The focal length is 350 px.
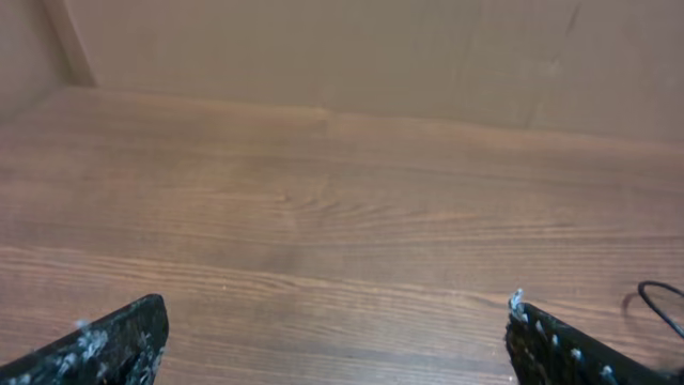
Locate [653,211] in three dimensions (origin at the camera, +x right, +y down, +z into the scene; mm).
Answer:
(424, 25, 469)

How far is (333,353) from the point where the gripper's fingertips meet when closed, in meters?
0.229

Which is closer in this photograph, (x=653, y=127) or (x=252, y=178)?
(x=252, y=178)

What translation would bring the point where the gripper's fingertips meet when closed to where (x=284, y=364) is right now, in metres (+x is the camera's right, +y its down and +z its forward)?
(-0.048, 0.110, 0.195)

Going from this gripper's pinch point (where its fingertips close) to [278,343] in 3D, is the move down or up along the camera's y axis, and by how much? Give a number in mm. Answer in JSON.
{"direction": "down", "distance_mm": 98}

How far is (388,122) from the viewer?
61.2cm

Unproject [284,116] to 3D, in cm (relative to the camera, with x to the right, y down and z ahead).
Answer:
(-10.2, -13.5, 60.9)

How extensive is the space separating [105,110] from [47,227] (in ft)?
0.926

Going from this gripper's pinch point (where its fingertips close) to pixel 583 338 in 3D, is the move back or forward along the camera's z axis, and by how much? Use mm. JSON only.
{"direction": "back", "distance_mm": 24}

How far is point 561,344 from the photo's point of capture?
0.073m

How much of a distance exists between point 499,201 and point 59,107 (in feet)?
2.388

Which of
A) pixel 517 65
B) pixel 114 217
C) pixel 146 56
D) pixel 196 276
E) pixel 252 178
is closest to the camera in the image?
pixel 196 276

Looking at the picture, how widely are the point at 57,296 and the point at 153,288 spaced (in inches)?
3.37

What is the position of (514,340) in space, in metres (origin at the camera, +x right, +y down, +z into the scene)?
(0.046, 0.039, 0.092)

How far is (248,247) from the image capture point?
38.2 cm

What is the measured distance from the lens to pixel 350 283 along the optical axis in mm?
354

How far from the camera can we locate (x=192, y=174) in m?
0.473

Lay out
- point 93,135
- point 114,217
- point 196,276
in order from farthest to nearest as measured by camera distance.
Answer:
point 93,135, point 114,217, point 196,276

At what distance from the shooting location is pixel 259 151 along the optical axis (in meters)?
0.524

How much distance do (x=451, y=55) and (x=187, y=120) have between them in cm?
45.2

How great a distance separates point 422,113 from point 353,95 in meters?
0.132

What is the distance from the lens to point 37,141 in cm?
51.2

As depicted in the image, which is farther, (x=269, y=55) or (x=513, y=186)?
(x=269, y=55)

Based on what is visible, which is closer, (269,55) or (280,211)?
(280,211)

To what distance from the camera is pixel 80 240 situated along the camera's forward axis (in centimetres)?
37.7

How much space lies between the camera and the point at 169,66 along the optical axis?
2.036ft

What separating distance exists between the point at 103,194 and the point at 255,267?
0.237 metres
